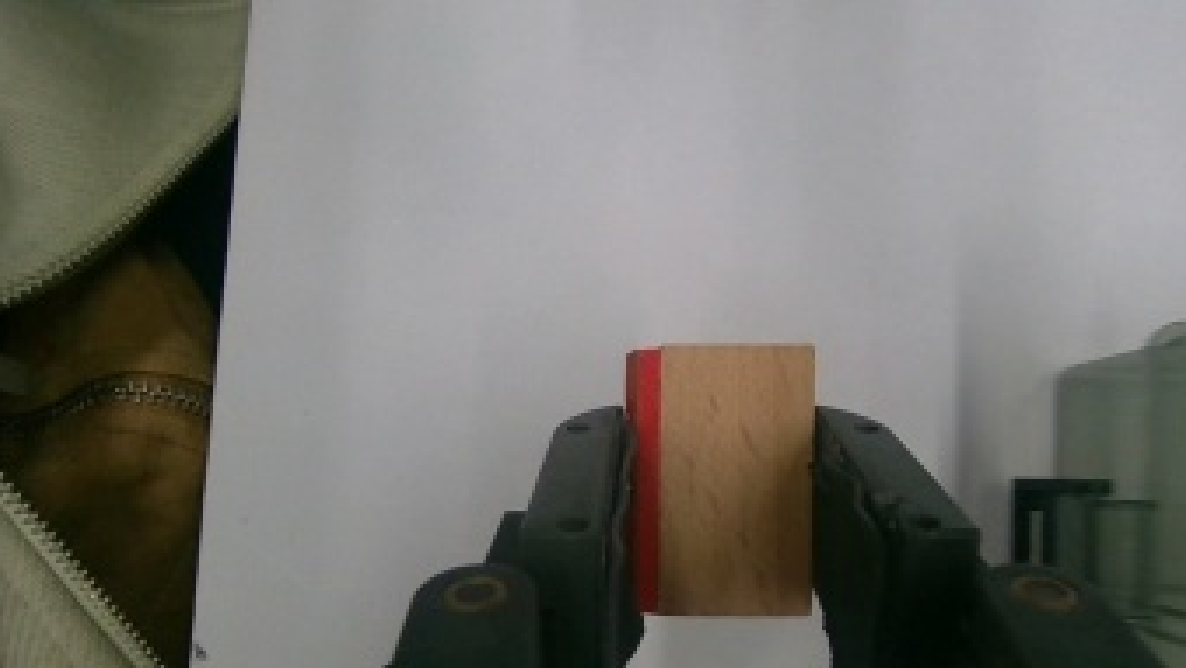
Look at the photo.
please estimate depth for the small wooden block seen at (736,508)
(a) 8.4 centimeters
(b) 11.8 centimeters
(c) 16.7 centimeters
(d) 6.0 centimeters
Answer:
(a)
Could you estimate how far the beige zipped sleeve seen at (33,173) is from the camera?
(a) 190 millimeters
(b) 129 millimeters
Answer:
(a)
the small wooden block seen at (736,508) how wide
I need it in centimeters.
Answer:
2.0 centimeters
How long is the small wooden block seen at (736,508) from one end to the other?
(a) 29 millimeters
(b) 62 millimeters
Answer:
(a)
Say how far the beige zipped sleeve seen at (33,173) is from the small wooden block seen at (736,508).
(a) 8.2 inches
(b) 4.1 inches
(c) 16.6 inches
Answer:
(a)
